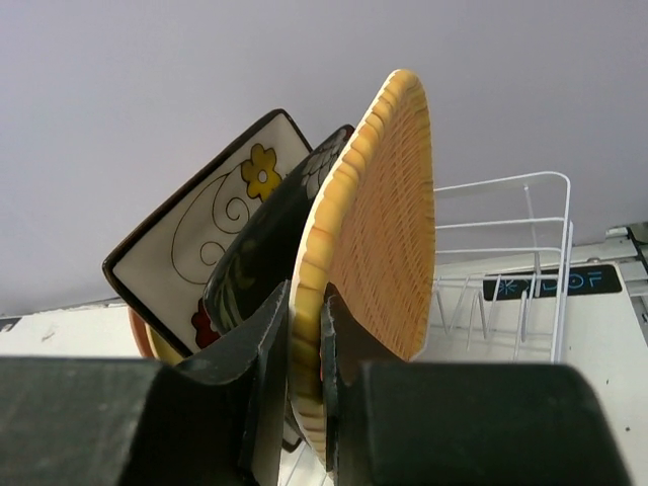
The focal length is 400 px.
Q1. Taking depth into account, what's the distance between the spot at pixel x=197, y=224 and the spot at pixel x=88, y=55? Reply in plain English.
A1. Somewhere around 26.1 cm.

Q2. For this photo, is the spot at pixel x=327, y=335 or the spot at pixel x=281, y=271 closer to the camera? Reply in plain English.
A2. The spot at pixel x=327, y=335 is closer.

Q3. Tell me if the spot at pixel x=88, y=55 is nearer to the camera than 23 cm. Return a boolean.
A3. false

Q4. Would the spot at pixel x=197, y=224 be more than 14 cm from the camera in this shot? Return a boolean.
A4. true

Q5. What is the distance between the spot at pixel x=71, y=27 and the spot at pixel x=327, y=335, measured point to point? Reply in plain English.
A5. I'd say 44.3 cm.

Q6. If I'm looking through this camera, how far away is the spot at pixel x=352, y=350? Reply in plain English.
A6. I'd estimate 8.4 cm.

